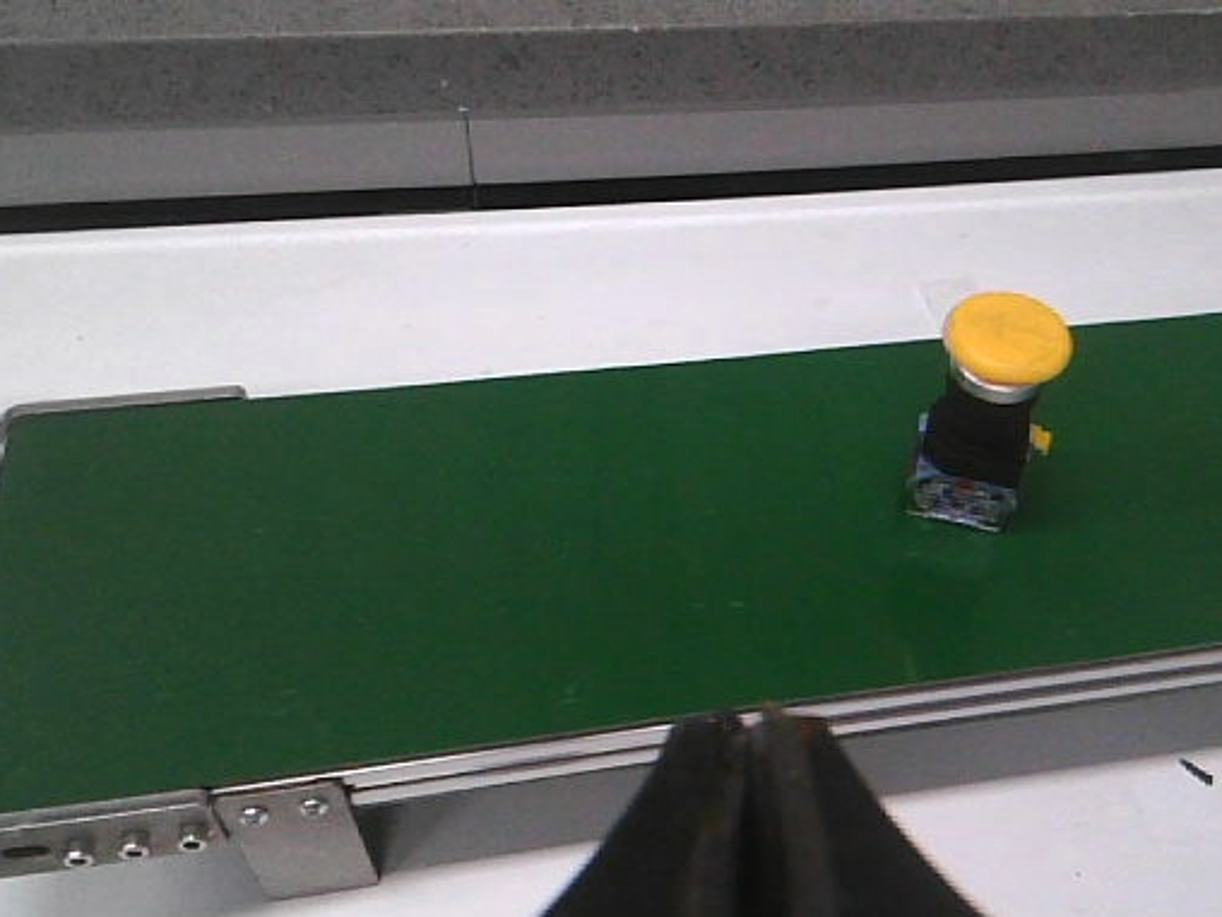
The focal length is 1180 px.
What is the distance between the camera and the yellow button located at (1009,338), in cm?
34.3 centimeters.
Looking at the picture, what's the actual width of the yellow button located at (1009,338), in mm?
36 millimeters.
